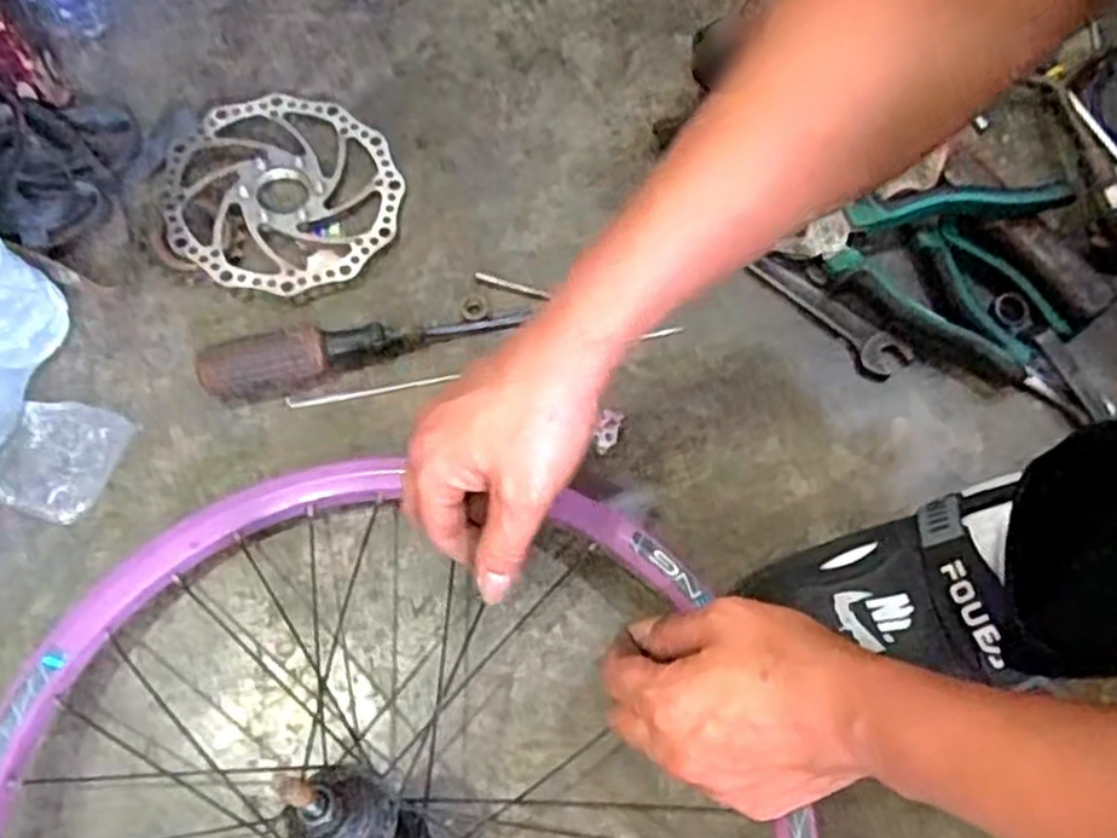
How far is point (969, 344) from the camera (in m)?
0.55
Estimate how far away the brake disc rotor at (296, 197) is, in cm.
57.3
